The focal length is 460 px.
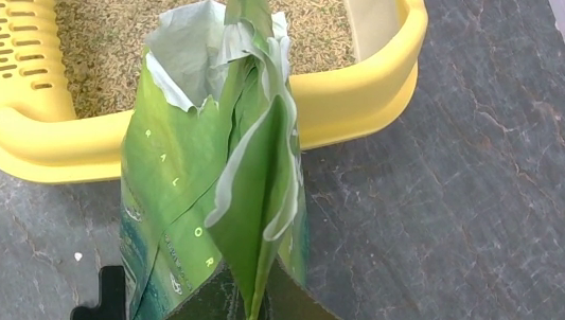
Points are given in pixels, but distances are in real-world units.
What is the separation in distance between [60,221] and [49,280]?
0.051m

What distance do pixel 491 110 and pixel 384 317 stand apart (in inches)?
9.72

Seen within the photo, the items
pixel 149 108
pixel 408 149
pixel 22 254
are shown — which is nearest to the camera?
pixel 149 108

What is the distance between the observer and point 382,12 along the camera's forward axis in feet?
1.341

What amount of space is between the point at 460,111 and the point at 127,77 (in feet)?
1.101

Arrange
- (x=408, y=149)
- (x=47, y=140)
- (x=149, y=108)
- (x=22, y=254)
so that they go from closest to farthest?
(x=149, y=108), (x=47, y=140), (x=22, y=254), (x=408, y=149)

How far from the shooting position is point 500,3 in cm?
53.4

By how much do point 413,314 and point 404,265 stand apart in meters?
0.046

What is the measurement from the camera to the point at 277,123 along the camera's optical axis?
0.367 feet

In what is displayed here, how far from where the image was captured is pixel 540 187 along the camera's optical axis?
488 millimetres

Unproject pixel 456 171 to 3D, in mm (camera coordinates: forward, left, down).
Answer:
(474, -176, 12)

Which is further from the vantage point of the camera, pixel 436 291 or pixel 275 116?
pixel 436 291

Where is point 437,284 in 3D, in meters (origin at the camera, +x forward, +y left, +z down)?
(0.440, -0.149, 0.120)

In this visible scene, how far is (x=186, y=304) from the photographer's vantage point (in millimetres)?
88

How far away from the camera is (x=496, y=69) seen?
1.680ft

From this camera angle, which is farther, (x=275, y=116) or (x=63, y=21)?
(x=63, y=21)

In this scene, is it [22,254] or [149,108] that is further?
[22,254]

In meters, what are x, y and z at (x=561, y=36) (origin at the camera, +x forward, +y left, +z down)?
(0.538, -0.313, -0.138)

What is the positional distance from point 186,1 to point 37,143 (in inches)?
8.20

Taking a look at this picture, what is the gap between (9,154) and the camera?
31.2cm

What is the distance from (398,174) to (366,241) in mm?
76

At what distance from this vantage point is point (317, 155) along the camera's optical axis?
45.0 cm

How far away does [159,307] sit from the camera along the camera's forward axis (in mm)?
227
